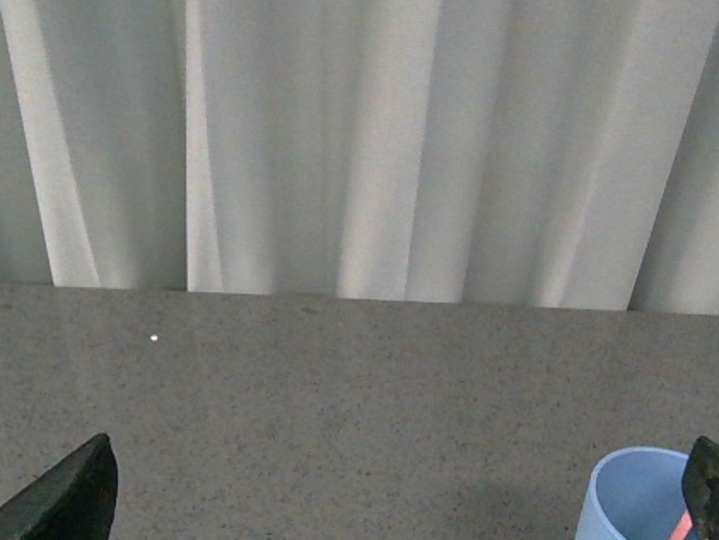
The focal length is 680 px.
> How far into the scene is the spot at (110, 381), counting from the camera in cm? No need to be exact. Leave out the unit.
54
> Estimate the camera's range to the spot at (178, 489). (Unit: cm) No need to be exact. Leave out the unit.
44
> Which is closer: the spot at (451, 416), the spot at (405, 233)?
spot at (451, 416)
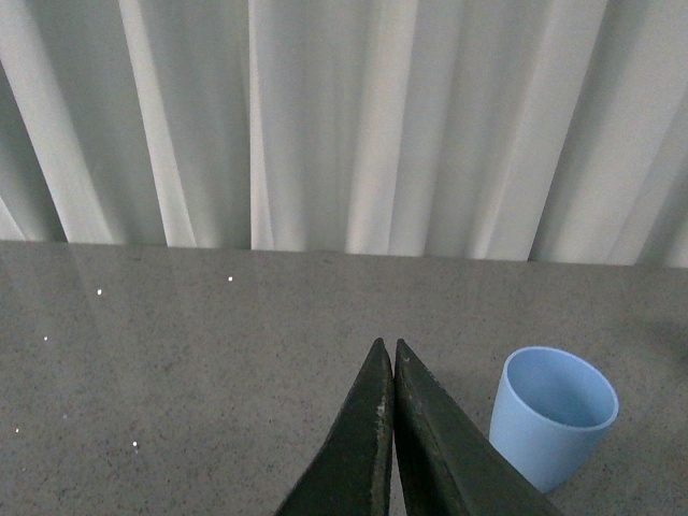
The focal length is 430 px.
> How far into the scene is the spot at (419, 133), counting from the camera in cm? No need to be exact. Leave out the unit.
56
> Estimate the camera's range to the spot at (200, 407). (Unit: cm) No need to be exact. Leave out the unit.
41
> Which is closer: the spot at (488, 305), the spot at (526, 266)?
spot at (488, 305)
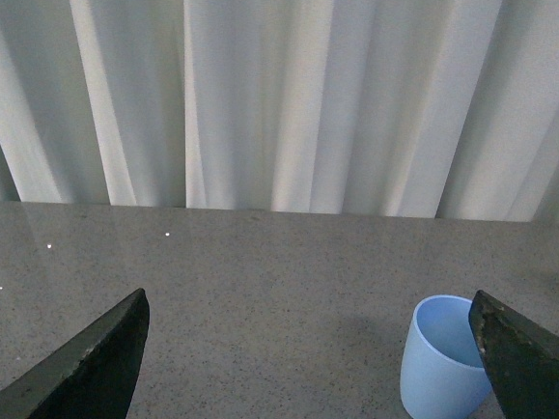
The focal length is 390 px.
> How far into the scene is the spot at (345, 293), counting from the camera in cm? No need to be exact. Leave out the unit.
49
> Estimate the camera's range to the spot at (273, 71). (Unit: cm) No need to be exact. Leave out the unit.
57
> Which is closer: the spot at (405, 374), the spot at (277, 89)?
spot at (405, 374)
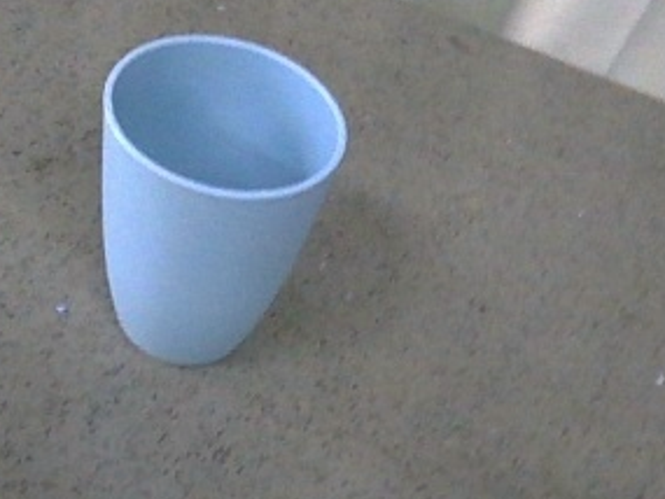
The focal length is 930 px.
> How far into the scene is the spot at (190, 50), counting from the camera in cm? No need to be exact. Leave out the unit.
33
> Estimate the camera's range to the spot at (243, 108). (Unit: cm) No need to be exact. Leave out the unit.
34
> Which is closer: the spot at (89, 239), the spot at (624, 162)?
spot at (89, 239)
